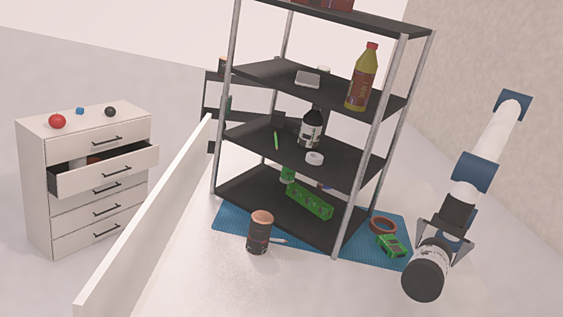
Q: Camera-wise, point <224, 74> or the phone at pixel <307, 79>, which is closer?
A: phone at pixel <307, 79>
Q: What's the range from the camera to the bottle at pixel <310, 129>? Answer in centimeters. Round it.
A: 130
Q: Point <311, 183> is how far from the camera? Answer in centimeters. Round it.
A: 165
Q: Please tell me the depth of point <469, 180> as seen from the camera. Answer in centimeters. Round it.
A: 94
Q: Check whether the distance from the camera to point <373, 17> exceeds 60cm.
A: Yes.
